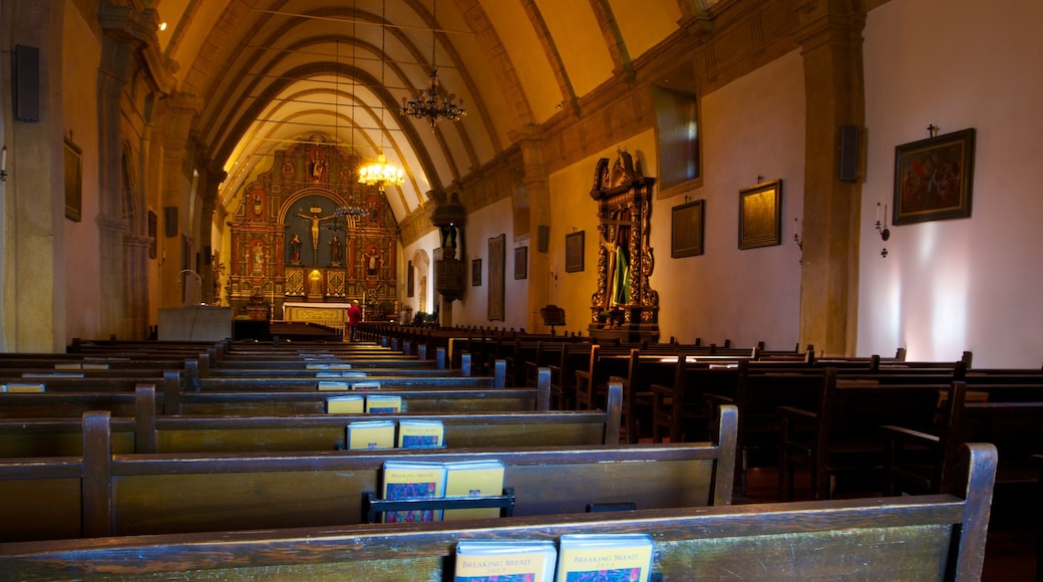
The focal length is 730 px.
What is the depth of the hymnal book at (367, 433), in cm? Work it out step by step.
Endpoints: (345, 435), (394, 434)
Physical size ≈ 15.3 cm
Apparent size = √((394 - 345)² + (435 - 434)²) = 49 px
Depth = focal length · physical size / apparent size = 730 · 15.3 / 49 = 227.9 cm
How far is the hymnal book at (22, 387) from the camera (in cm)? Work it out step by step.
Endpoints: (0, 387), (45, 388)
Physical size ≈ 19.5 cm
Apparent size = √((45 - 0)² + (388 - 387)²) = 45 px
Depth = focal length · physical size / apparent size = 730 · 19.5 / 45 = 316.3 cm
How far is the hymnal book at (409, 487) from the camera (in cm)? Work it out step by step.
Endpoints: (380, 491), (444, 491)
Physical size ≈ 14.5 cm
Apparent size = 444 - 380 = 64 px
Depth = focal length · physical size / apparent size = 730 · 14.5 / 64 = 165.4 cm
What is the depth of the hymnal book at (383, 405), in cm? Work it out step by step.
Endpoints: (364, 404), (402, 404)
Physical size ≈ 15.5 cm
Apparent size = 402 - 364 = 38 px
Depth = focal length · physical size / apparent size = 730 · 15.5 / 38 = 297.8 cm
